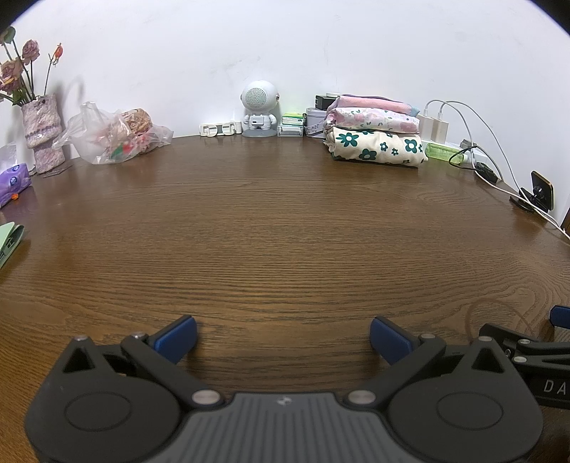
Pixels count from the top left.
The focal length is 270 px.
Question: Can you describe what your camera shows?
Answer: My black gripper with blue-tipped fingers is over a mostly clear wooden table, with folded cloths, a clear plastic bag, a vase of flowers, a white rounded device and some cables set along the edges near a white wall.

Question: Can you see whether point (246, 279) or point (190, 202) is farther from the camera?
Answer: point (190, 202)

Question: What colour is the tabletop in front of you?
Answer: The tabletop is brown.

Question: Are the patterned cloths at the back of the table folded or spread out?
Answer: Folded and stacked

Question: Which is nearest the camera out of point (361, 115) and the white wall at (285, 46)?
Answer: point (361, 115)

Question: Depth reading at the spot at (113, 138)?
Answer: around 43.3 centimetres

